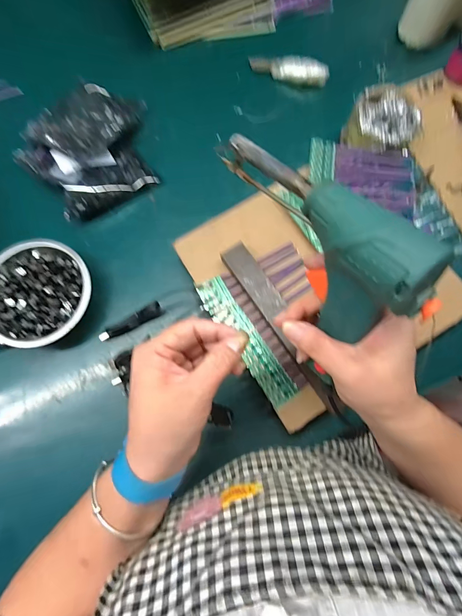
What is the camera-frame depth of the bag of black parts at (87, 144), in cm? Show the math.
Edges: (37, 177), (142, 104)
True size across the view ≈ 17.7 cm
Size in pixels = √((142 - 37)² + (177 - 104)²) = 128 px
Focal length ≈ 320 px
Depth = focal length × true size / size in pixels = 320 × 17.7 / 128 = 44.2 cm
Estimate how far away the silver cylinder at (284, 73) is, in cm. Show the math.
Edges: (249, 64), (329, 74)
True size across the view ≈ 12.1 cm
Size in pixels = √((329 - 249)² + (74 - 64)²) = 81 px
Depth = focal length × true size / size in pixels = 320 × 12.1 / 81 = 47.8 cm
